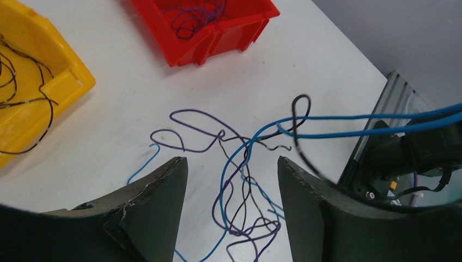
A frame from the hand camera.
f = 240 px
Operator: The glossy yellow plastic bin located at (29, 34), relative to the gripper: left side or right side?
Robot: left
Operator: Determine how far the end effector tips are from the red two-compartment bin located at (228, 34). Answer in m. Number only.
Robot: 0.23
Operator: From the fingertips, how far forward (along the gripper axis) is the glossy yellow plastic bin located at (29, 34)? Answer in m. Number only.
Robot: 0.13
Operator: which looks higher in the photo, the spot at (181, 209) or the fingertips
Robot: the fingertips
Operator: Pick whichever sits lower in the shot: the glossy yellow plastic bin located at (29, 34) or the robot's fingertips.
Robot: the robot's fingertips
